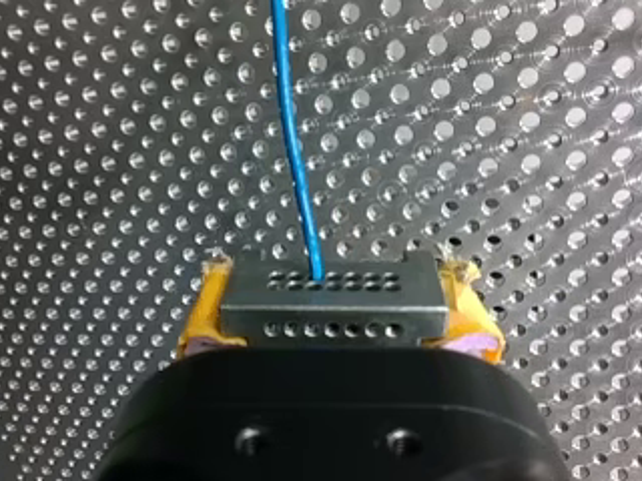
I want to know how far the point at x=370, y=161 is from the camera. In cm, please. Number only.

31.6

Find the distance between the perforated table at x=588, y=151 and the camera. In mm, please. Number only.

281

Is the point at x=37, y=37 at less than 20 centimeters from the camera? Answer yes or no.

no

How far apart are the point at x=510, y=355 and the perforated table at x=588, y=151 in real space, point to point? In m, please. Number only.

0.116

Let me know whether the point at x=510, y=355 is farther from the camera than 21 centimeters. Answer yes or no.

yes

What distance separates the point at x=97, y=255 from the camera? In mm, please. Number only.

396

